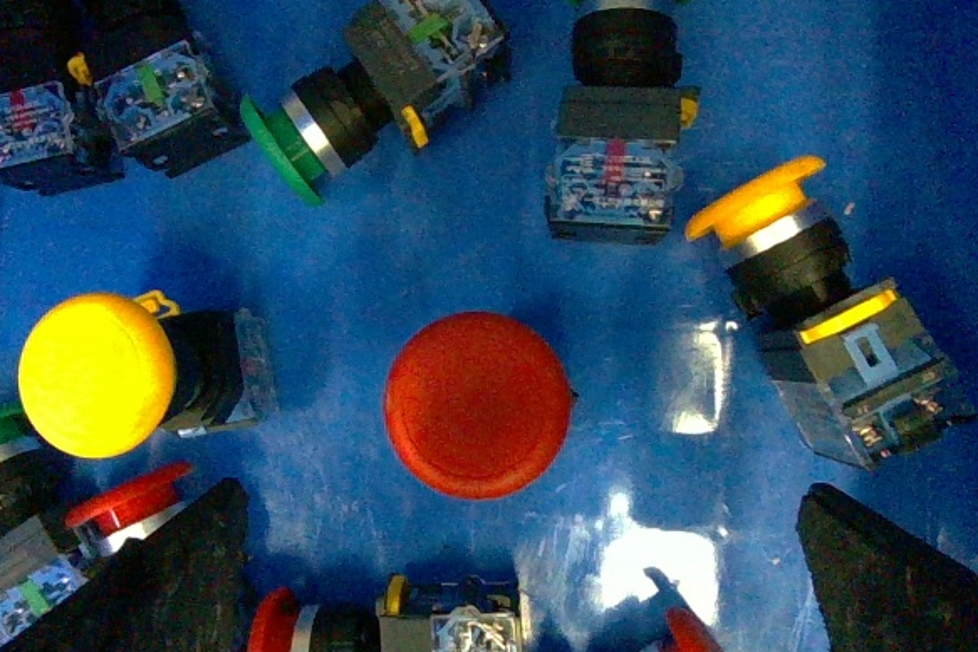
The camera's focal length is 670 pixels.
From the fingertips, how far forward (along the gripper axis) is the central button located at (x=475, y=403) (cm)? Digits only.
3.5
